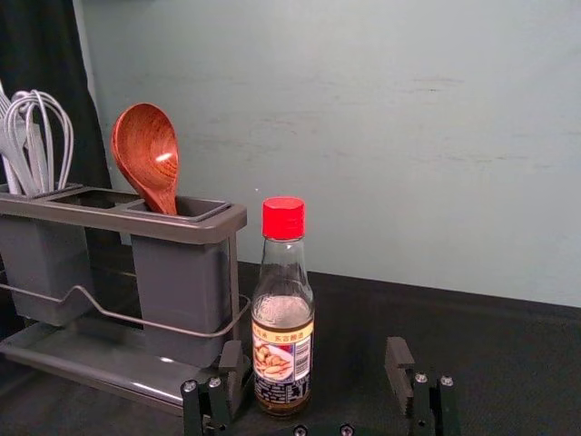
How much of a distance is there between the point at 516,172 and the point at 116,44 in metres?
0.906

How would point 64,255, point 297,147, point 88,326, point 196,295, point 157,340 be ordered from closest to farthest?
point 196,295
point 157,340
point 64,255
point 88,326
point 297,147

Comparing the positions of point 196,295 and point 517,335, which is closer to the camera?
point 196,295

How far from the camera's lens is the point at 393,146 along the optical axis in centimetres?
72.7

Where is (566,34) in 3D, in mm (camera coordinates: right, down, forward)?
(467, -313, 601)

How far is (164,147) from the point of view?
281mm

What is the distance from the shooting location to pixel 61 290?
1.020 ft

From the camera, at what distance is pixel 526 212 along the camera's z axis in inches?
27.45

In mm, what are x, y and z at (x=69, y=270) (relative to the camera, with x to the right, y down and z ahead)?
(-196, 46, 315)

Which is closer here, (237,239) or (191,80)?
(191,80)

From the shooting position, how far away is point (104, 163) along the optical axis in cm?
89.6

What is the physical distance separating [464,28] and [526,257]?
46.2cm

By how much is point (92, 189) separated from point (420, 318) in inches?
14.51

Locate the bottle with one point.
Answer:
(282,328)

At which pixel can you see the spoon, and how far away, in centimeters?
(147, 157), 26.9 centimeters

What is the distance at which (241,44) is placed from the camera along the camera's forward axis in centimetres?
74.6

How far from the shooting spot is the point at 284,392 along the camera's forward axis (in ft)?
0.864

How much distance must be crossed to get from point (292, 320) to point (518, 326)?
298 mm

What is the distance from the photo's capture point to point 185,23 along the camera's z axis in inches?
30.04
